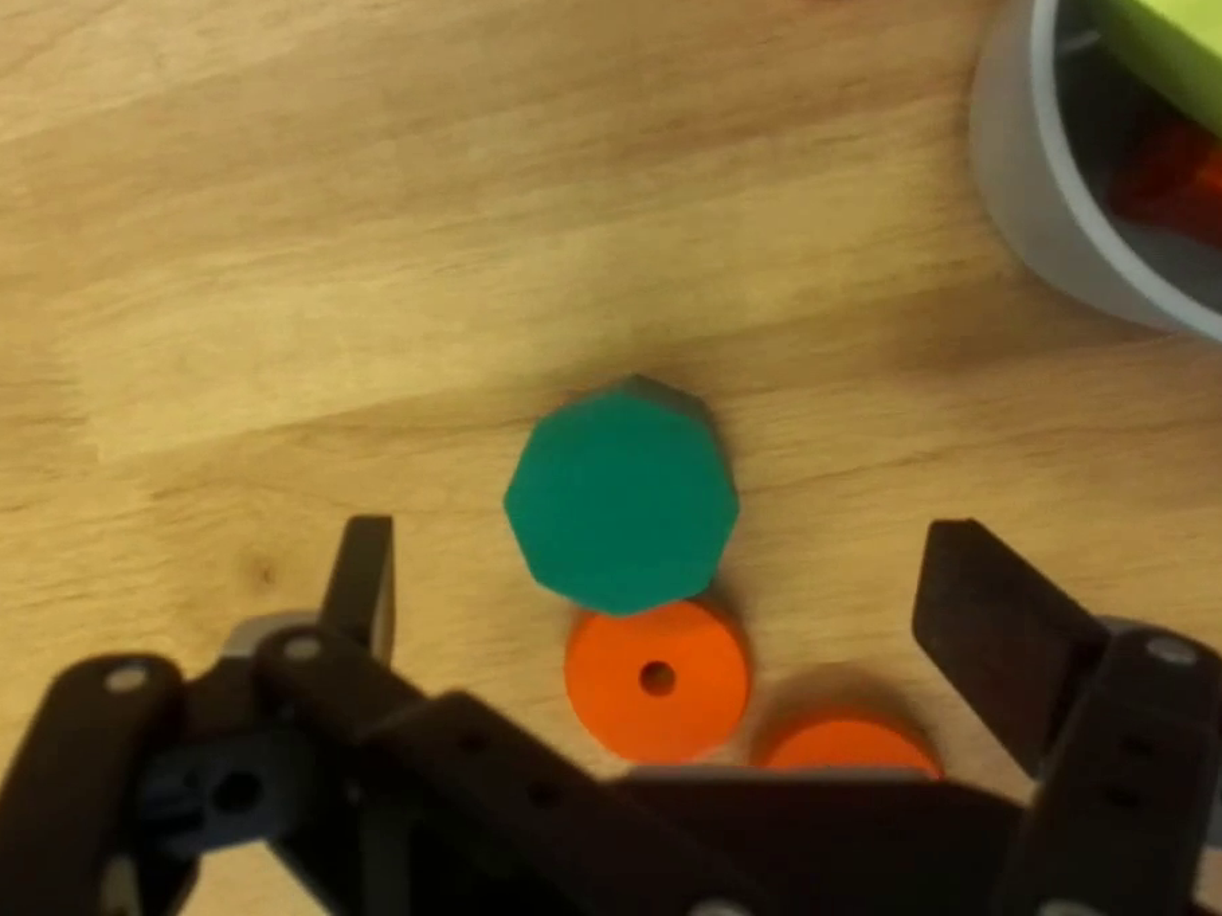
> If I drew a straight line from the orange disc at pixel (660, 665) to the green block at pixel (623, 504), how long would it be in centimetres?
5.3 centimeters
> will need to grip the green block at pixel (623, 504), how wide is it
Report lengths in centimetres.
3.8 centimeters
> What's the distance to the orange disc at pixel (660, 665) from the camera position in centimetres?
20.1 centimeters
